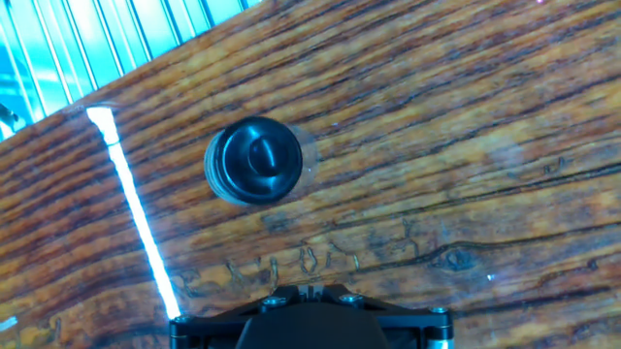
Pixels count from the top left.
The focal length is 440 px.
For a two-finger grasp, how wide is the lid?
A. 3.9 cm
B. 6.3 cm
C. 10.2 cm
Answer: B
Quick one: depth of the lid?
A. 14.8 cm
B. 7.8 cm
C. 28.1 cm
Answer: C
